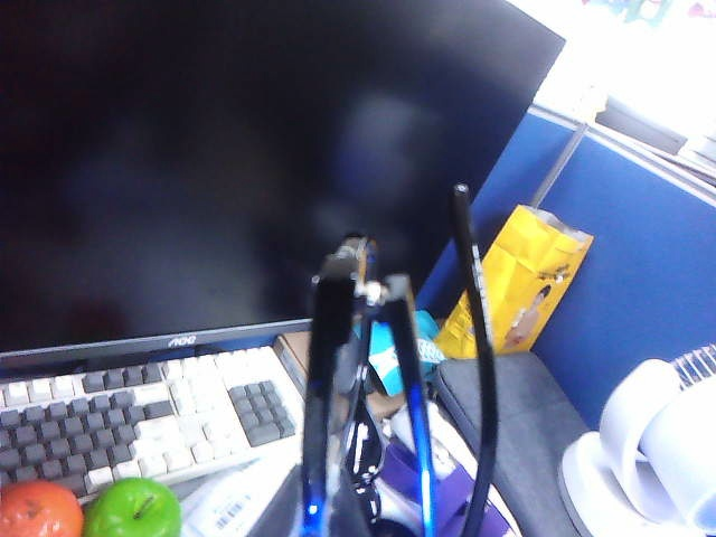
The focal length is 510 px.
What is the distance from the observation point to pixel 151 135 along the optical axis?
12.37 inches

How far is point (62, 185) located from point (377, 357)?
50.9cm

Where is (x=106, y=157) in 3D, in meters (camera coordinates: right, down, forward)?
(-0.157, -0.068, 0.308)

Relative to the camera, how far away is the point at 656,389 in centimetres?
58.6

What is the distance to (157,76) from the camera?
293 mm

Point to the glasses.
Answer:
(470,370)

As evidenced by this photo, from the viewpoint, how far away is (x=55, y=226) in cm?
31.8

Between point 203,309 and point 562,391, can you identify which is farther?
point 562,391

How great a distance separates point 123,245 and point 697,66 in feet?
8.218

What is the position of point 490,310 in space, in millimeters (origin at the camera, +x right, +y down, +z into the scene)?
(194, 64, 800)

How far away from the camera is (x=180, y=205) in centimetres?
35.8

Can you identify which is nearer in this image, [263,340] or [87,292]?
[87,292]

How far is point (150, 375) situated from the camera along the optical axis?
556 mm

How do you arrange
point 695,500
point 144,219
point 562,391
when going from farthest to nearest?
point 562,391, point 695,500, point 144,219

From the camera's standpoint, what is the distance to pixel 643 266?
0.758 meters

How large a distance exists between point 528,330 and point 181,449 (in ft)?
1.873

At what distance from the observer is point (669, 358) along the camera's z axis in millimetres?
722

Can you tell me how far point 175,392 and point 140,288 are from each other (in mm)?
213
